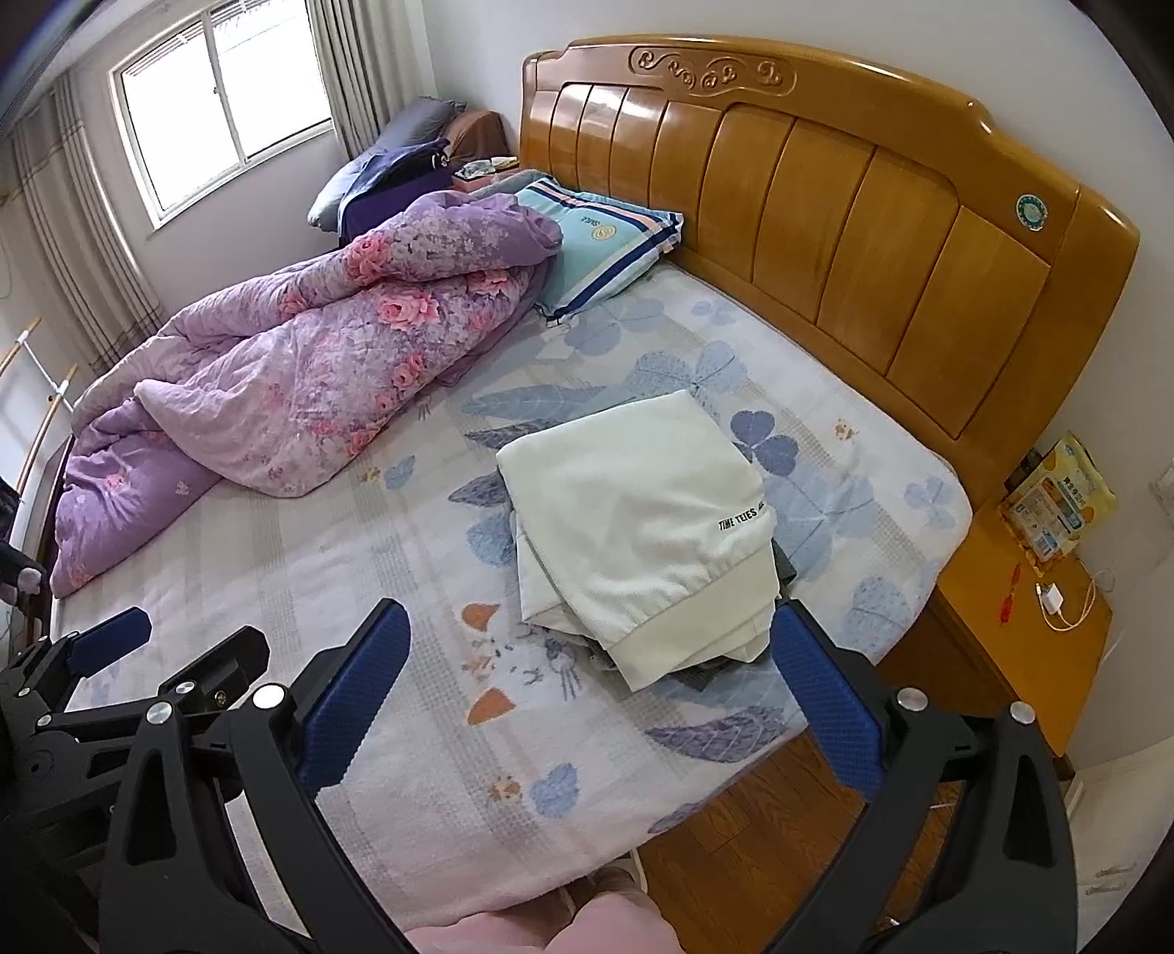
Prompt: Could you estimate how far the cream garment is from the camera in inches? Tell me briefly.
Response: The cream garment is at a depth of 20.7 in.

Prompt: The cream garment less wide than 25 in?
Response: Yes.

